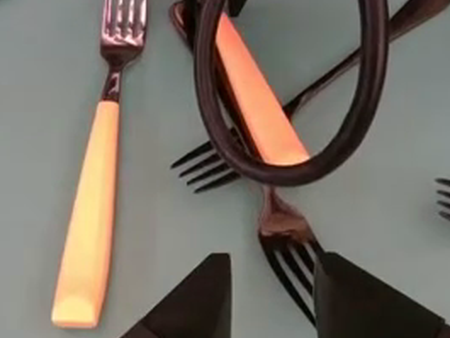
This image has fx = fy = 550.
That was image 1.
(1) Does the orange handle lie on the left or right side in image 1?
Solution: left
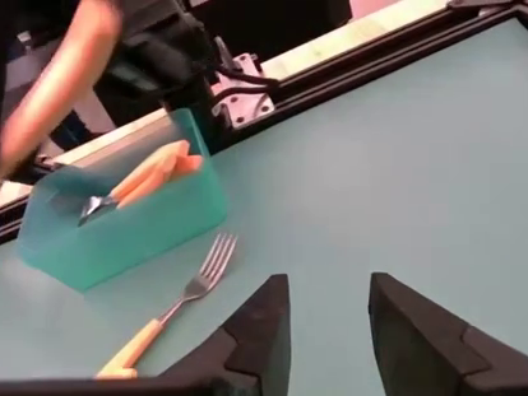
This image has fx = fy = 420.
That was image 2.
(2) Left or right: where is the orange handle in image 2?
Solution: left
